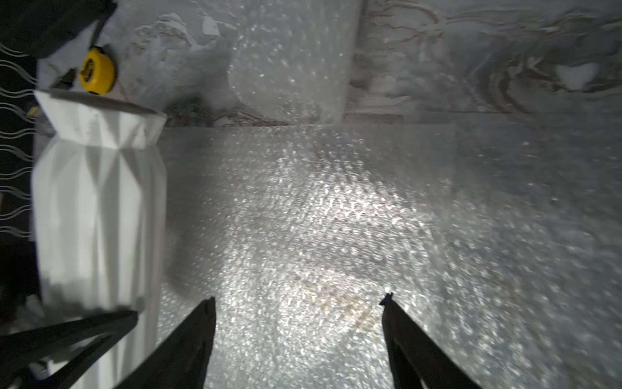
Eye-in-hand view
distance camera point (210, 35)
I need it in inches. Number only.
11.1

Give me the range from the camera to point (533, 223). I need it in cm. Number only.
16.3

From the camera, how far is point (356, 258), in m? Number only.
0.210

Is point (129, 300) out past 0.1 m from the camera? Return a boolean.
true

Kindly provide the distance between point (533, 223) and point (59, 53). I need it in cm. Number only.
75.1

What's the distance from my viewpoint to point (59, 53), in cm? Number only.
42.4

